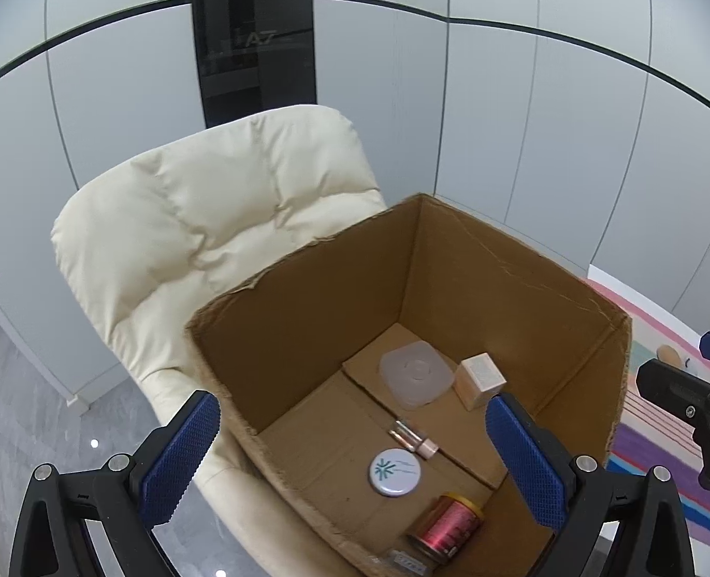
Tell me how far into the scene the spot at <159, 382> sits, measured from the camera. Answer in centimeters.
28.6

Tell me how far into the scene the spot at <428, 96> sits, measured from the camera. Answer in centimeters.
111.9

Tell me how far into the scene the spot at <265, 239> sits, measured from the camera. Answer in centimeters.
47.0

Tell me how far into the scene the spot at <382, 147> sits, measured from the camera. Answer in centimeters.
113.5

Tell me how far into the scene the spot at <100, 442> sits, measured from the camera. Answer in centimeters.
65.3

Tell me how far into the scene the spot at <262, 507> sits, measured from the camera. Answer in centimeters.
19.6

